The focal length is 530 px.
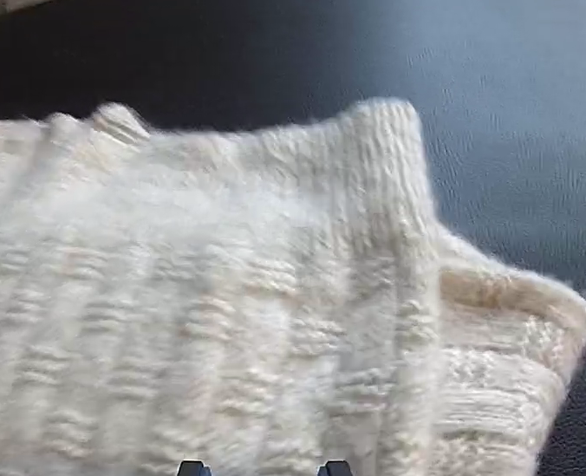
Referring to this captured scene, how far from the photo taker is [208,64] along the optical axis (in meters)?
0.302

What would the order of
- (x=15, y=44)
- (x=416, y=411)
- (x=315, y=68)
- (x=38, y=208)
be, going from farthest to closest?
(x=15, y=44)
(x=315, y=68)
(x=38, y=208)
(x=416, y=411)

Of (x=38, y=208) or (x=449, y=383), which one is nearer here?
(x=449, y=383)

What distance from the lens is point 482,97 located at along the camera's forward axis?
0.841 ft

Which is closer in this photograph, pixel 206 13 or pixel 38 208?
pixel 38 208

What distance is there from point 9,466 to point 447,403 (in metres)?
0.126

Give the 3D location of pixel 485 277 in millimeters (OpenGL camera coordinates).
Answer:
(58, -11, -154)

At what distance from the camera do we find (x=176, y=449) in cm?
13.0

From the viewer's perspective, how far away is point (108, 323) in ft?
0.511

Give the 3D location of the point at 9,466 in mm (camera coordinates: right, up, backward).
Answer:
(-83, -64, -131)

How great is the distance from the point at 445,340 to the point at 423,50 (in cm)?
20.0

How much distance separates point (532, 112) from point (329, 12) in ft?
0.481

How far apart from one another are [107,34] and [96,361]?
289 millimetres

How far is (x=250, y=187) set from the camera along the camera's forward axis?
0.198 metres

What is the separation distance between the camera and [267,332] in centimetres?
15.0

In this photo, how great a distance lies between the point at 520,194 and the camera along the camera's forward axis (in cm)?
21.2

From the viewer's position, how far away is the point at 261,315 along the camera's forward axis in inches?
6.05
